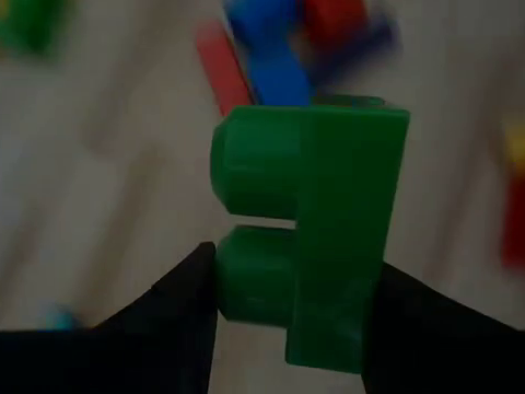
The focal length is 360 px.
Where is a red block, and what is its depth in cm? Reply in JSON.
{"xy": [214, 45], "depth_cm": 27.1}
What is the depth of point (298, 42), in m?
0.26
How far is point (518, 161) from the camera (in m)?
0.23
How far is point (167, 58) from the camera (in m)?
0.29
